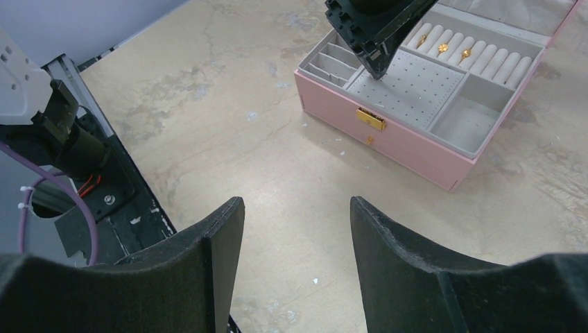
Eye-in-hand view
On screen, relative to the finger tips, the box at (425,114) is higher.
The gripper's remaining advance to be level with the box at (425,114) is 165 mm.
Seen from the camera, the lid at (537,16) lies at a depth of 327 mm.
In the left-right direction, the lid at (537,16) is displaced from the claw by 263 mm to the right.
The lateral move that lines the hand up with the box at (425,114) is 136 mm to the right.
